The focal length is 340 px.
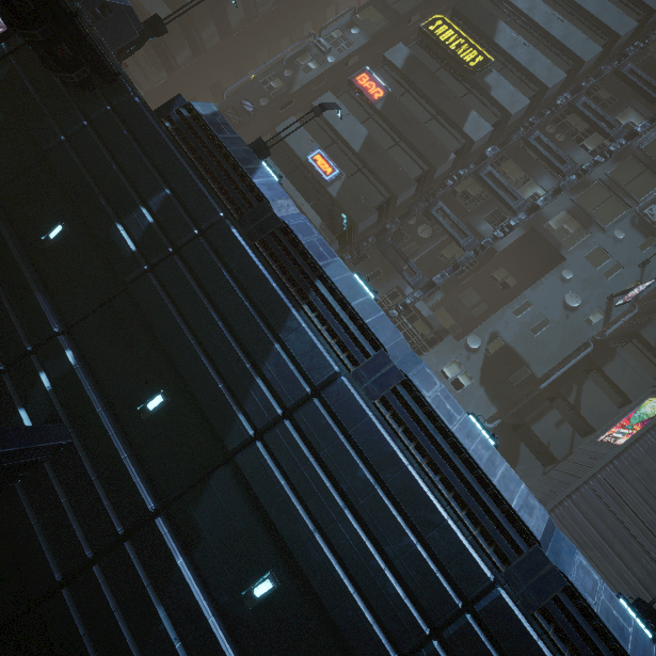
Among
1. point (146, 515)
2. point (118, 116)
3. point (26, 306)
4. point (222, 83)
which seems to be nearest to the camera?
point (146, 515)

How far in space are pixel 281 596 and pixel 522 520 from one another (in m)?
6.25

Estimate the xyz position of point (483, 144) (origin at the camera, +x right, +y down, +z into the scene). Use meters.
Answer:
(10.16, -11.99, 22.28)

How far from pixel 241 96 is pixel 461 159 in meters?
16.5

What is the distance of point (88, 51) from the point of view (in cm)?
1065

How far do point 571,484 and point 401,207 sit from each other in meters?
18.6

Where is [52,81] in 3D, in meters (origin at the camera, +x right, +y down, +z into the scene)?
(-9.84, -8.82, 12.03)

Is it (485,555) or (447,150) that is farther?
(447,150)

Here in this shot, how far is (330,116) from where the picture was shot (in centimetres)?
2218

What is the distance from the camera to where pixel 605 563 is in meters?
17.3

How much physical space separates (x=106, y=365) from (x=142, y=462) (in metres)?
3.01

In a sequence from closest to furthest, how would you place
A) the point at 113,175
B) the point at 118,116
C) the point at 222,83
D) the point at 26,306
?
the point at 26,306, the point at 113,175, the point at 118,116, the point at 222,83

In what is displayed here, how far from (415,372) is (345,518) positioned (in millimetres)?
4196

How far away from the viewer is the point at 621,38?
22142mm

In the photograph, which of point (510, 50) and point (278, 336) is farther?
point (510, 50)

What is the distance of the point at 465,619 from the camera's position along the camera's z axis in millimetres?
7850

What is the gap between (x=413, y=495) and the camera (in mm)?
8426

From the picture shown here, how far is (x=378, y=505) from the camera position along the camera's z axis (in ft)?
27.7

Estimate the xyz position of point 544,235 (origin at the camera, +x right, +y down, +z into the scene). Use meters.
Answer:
(14.25, -6.13, 22.57)

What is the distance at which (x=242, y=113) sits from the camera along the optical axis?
2457 centimetres

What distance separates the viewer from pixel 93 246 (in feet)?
35.3

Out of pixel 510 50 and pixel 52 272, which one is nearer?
pixel 52 272

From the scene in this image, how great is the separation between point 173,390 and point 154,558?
4.13 meters
